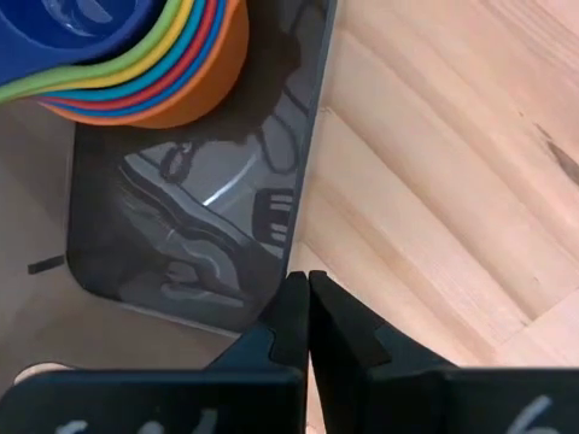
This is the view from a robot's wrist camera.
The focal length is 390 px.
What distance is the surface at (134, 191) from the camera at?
0.195 m.
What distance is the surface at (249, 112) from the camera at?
0.180 m.
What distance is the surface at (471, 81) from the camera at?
0.164 m.
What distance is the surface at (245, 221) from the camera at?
0.187 m.
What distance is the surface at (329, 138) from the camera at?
0.176 m.
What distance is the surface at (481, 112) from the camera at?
0.165 m.
